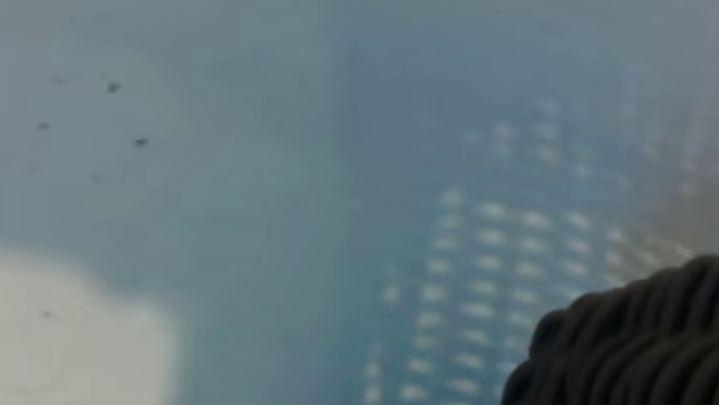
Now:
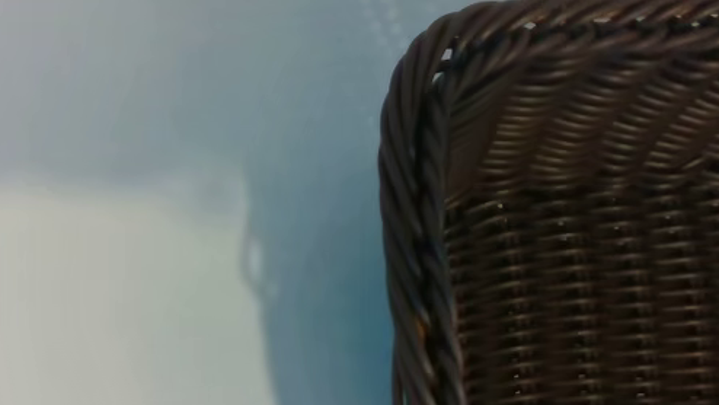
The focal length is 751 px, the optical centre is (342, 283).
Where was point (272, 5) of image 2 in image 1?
out of view
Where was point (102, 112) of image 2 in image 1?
out of view
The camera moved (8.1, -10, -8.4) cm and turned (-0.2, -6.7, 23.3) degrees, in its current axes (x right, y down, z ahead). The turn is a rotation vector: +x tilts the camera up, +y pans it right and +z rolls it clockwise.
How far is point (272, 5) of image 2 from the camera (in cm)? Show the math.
Match in image 1: out of view, so can't triangulate
Depth ≈ 43.7 cm
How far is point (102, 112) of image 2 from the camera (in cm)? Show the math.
Match in image 1: out of view, so can't triangulate
Depth ≈ 41.1 cm
